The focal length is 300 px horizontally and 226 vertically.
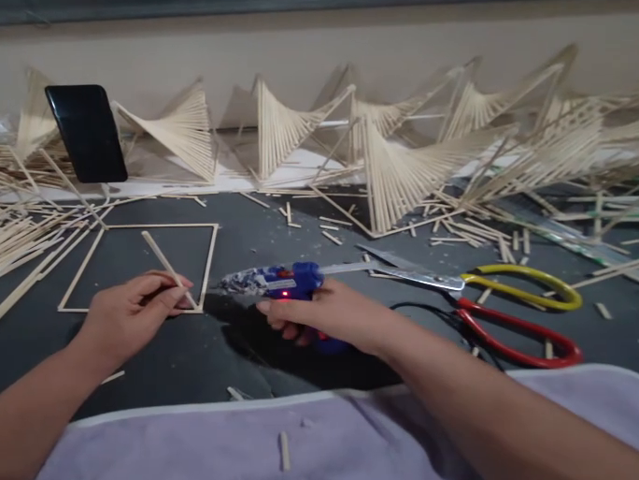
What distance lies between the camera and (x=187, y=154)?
41.3cm

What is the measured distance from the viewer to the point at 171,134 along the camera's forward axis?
1.297 feet

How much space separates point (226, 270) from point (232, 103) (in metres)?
0.40

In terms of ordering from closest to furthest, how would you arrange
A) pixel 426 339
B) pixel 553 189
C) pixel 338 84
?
1. pixel 426 339
2. pixel 338 84
3. pixel 553 189

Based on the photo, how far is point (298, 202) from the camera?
0.47m

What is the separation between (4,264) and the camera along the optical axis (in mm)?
272

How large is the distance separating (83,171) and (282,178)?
30.9cm

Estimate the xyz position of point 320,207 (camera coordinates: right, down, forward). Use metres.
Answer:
(-0.001, -0.065, 0.467)

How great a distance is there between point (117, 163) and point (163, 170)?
0.10 meters

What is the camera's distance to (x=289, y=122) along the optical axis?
1.486 ft

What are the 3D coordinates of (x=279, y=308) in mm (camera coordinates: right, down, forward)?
(-33, 77, 250)

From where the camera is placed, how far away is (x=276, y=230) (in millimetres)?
417

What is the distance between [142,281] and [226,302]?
11.8cm

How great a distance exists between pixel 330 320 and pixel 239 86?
499 mm

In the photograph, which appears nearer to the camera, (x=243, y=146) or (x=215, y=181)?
(x=215, y=181)

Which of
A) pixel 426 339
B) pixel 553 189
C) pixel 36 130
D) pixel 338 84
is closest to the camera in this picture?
pixel 426 339

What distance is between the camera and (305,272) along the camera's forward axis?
254 mm

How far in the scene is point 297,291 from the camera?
10.18 inches

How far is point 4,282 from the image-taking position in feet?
0.86

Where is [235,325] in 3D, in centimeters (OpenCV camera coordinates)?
(-8.7, 12.3, 30.5)

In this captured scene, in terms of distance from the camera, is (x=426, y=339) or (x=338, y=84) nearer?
(x=426, y=339)

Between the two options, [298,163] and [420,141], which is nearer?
[298,163]

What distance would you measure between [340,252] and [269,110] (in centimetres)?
29.4
